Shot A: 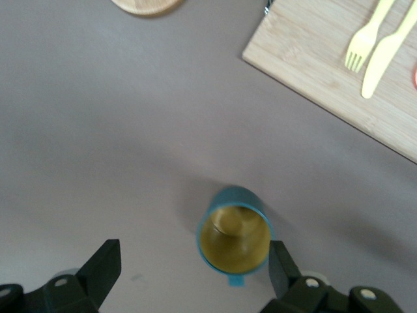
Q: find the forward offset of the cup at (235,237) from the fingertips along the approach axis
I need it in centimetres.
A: 19.4 cm
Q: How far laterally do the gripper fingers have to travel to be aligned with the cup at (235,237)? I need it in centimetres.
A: Right 4.5 cm
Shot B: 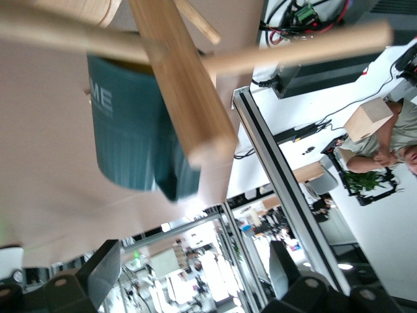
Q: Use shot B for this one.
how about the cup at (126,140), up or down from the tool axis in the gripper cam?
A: Up
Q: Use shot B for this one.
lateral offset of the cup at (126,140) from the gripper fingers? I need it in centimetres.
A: Left 4.3 cm
